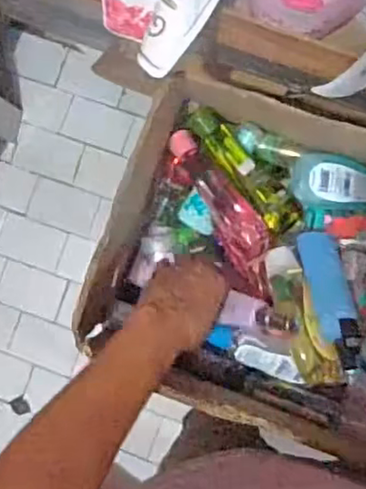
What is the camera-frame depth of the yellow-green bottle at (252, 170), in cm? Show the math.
Opposite edges: (199, 105), (297, 225)
True span parallel to the image plane ≈ 17.4 cm
Apparent span = √((297 - 199)² + (225 - 105)²) = 155 px
Focal length ≈ 630 px
Distance = focal length · true span / apparent span = 630 · 17.4 / 155 = 70.7 cm
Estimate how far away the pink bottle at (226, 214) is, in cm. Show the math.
Opposite edges: (181, 128), (268, 297)
True span parallel to the image plane ≈ 21.0 cm
Apparent span = √((268 - 181)² + (297 - 128)²) = 190 px
Distance = focal length · true span / apparent span = 630 · 21.0 / 190 = 69.6 cm
